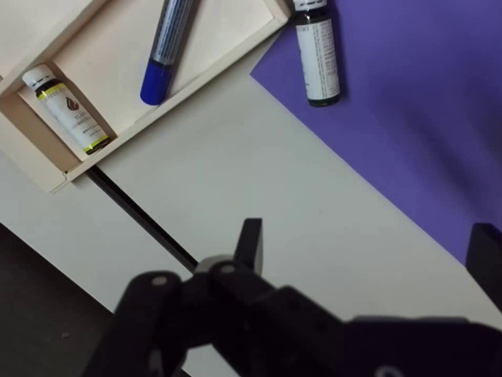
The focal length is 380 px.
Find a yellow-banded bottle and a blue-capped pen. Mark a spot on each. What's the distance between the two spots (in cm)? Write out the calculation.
Yellow-banded bottle: at (70, 116), depth ≈ 32.9 cm
Blue-capped pen: at (167, 50), depth ≈ 28.9 cm
Gap in the image plane ≈ 10.5 cm
Depth gap = 32.9 - 28.9 = 4.0 cm
Straight-line distance = √(gap in the image plane² + depth gap²) = √(10.5² + 4.0²) = 11.2 cm
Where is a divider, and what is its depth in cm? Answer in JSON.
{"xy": [48, 50], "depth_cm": 31.0}
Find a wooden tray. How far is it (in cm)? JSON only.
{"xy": [12, 128], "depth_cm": 33.8}
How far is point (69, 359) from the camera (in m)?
0.482
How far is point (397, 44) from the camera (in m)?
0.268
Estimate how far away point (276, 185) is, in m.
0.351
